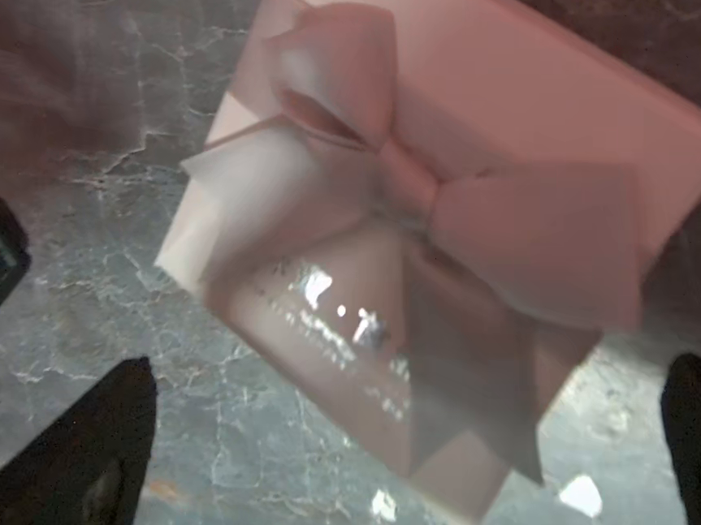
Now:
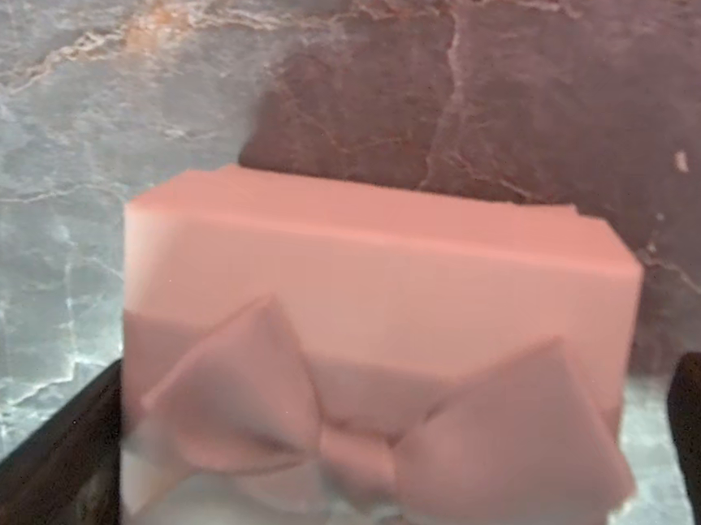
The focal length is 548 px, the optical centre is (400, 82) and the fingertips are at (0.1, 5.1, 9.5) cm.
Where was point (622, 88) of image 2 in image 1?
out of view
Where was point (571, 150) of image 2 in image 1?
out of view
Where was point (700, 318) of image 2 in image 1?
[687, 46]
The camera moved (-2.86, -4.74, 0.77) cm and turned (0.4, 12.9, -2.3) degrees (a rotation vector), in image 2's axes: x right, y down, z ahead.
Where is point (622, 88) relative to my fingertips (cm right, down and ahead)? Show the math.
Same point in image 1: out of view, so can't triangulate
Depth by eye ≈ 10.6 cm
Right of the camera = (x - centre x) · depth / focal length = (622 - 400) · 10.6 / 548 = 4.3 cm
Down from the camera = (y - centre y) · depth / focal length = (88 - 82) · 10.6 / 548 = 0.1 cm
From the fingertips = (right, down, depth) - fingertips = (4.3, 0.1, 10.6) - (0.1, 5.1, 9.5) = (4.2, -5.0, 1.1) cm
Between the fingers? no
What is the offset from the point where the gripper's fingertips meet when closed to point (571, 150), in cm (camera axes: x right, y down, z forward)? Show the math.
Same point in image 1: out of view, so can't triangulate
Depth by eye ≈ 10.8 cm
Right of the camera = (x - centre x) · depth / focal length = (571 - 400) · 10.8 / 548 = 3.4 cm
Down from the camera = (y - centre y) · depth / focal length = (150 - 82) · 10.8 / 548 = 1.3 cm
From the fingertips = (right, down, depth) - fingertips = (3.4, 1.3, 10.8) - (0.1, 5.1, 9.5) = (3.3, -3.8, 1.3) cm
Between the fingers? no
